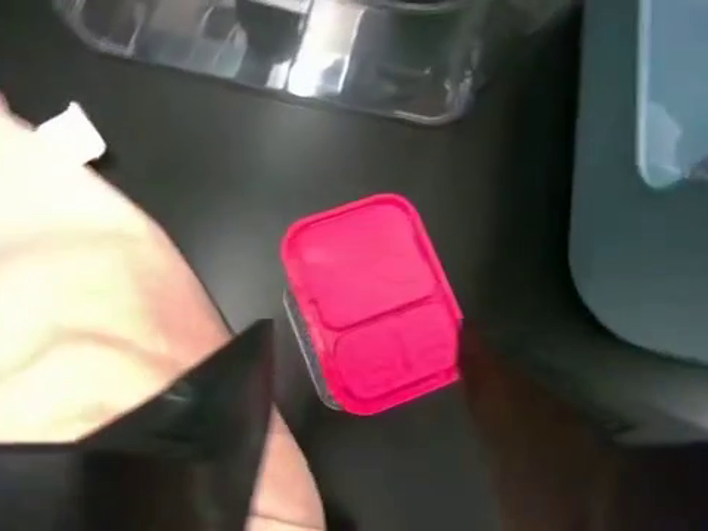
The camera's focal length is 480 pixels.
Prompt: I'm checking: the point at <421, 162> further than 12 centimetres from the camera? Answer yes or no.
Response: yes

Prompt: Please report the distance between the lens and the point at <630, 301>. Reply in plain English.
Response: Relative to the camera, the point at <630, 301> sits at a depth of 20.5 centimetres.

Prompt: What's the distance to the hinged lid at <370, 301> from the camera position? Reply in plain English.
Response: Seen from the camera, the hinged lid at <370, 301> lies at a depth of 14.7 centimetres.

Prompt: Of the point at <337, 306> and the point at <326, 74>, which sits deeper in the scene? Reply in plain English.
Response: Out of the point at <337, 306> and the point at <326, 74>, the one further from the camera is the point at <326, 74>.

Prompt: The point at <143, 120> vs the point at <676, 34>: is the first one nearer the camera? Answer yes or no.
Response: yes

Prompt: Taking depth into account, what's the distance between the hinged lid at <370, 301> and the point at <630, 301>? Reply in plain English.
Response: In the real scene, the hinged lid at <370, 301> and the point at <630, 301> are separated by 12.5 centimetres, point to point.

